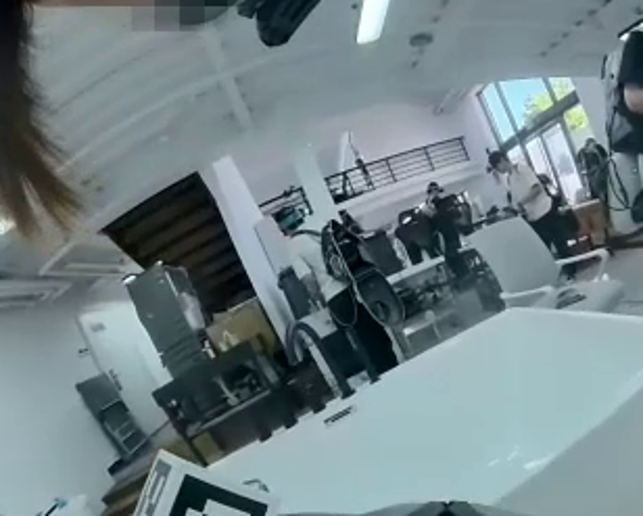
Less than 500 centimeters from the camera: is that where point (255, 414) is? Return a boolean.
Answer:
true
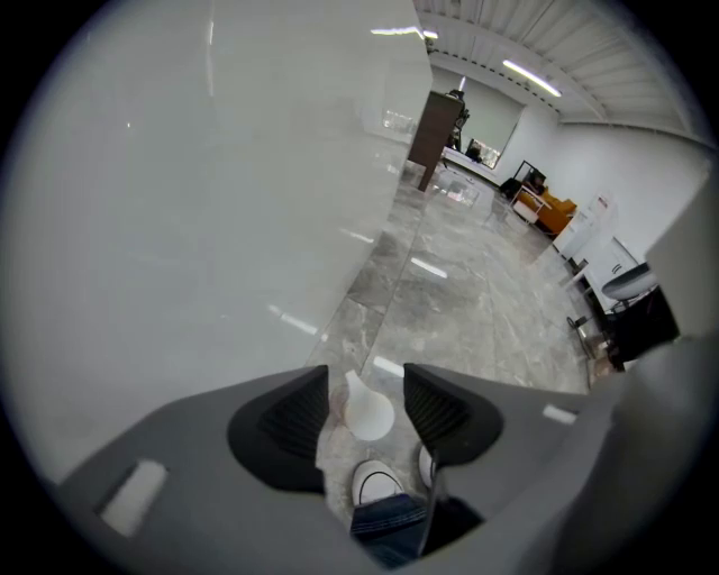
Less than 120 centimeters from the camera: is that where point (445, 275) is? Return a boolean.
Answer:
true
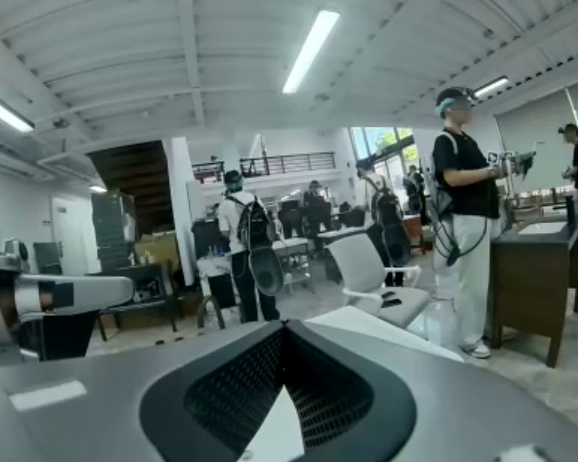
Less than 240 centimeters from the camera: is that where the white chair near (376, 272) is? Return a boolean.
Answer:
true
